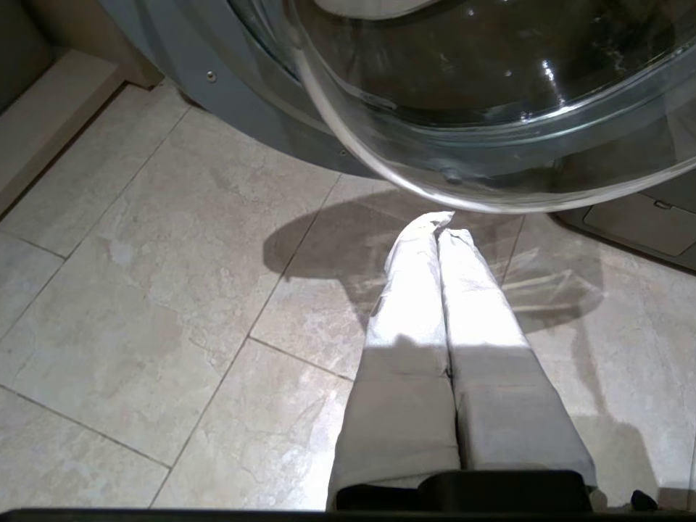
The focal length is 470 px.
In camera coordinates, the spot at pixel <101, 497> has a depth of 663 millimeters.
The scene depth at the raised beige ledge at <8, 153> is 888 millimeters.
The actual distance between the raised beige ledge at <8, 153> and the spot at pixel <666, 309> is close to 1160 millimeters.
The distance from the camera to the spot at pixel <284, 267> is 788 millimeters.
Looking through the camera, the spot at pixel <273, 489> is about 645 millimeters away.
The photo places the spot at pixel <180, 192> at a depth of 871 millimeters.
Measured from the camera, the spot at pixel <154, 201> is 867 millimeters away.
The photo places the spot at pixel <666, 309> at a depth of 725 millimeters.
